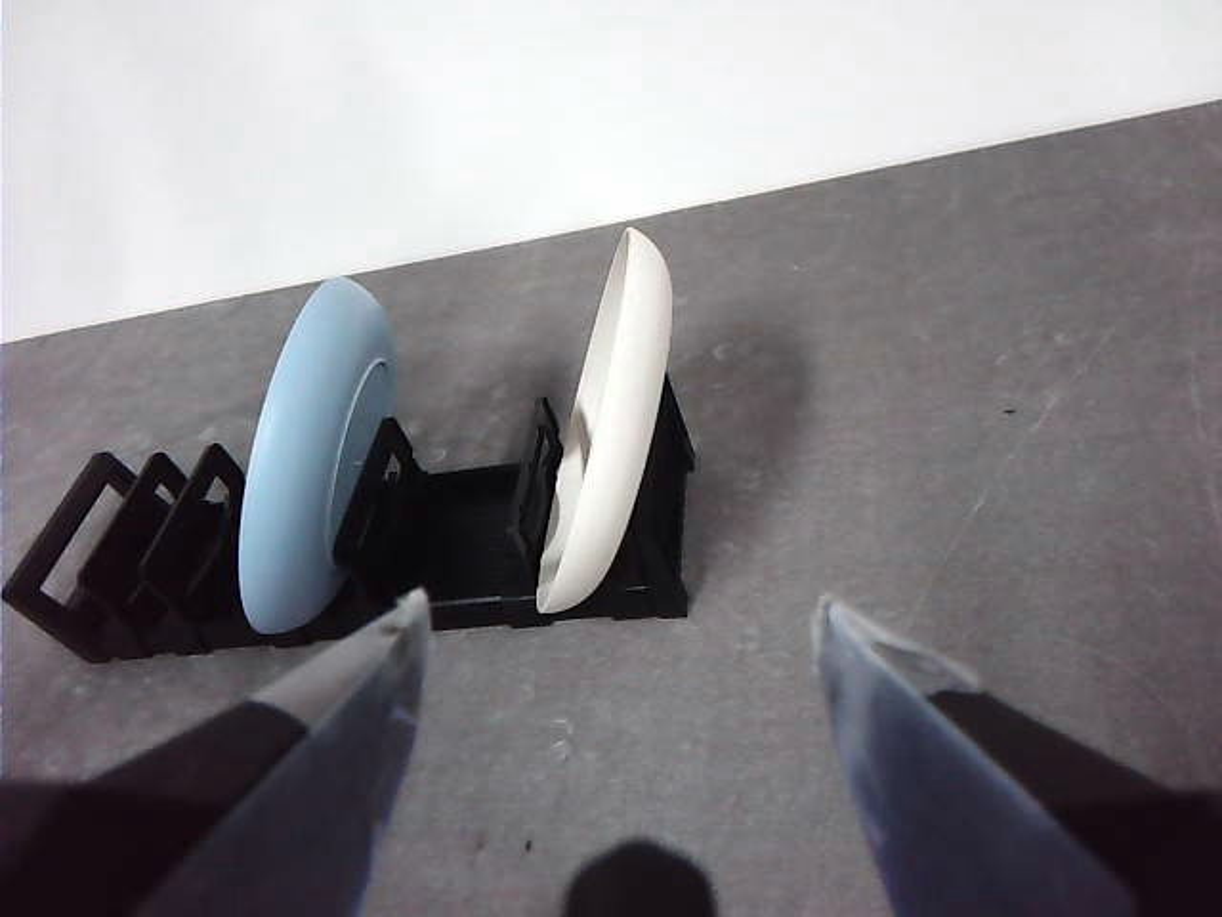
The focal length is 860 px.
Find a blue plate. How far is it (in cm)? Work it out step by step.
Pixel: (316, 449)
Opposite edges: (259, 633), (363, 287)
Span in pixels = sqrt((363 - 259)^2 + (633 - 287)^2) = 361 px
Physical span ≈ 18.6 cm
Depth = focal length * physical span / span in pixels = 860 * 18.6 / 361 = 44.3 cm
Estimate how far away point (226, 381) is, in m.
0.754
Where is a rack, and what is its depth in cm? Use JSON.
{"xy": [403, 543], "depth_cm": 54.4}
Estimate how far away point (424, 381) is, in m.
0.677
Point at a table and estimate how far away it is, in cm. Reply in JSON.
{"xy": [957, 383], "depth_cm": 52.1}
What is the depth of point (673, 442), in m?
0.507
